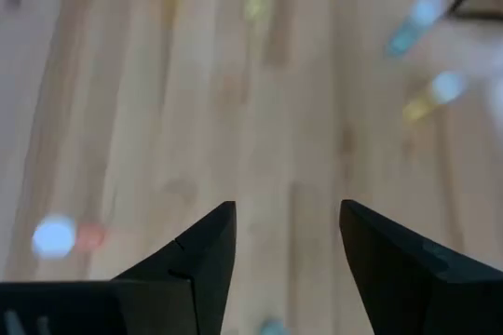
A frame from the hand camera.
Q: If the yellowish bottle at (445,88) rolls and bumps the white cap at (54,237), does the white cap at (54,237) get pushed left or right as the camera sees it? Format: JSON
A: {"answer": "left"}
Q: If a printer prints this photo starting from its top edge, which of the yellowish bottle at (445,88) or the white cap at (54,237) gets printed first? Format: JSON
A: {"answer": "the yellowish bottle"}
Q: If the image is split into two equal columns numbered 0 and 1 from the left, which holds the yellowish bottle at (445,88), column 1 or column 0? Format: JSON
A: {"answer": "column 1"}
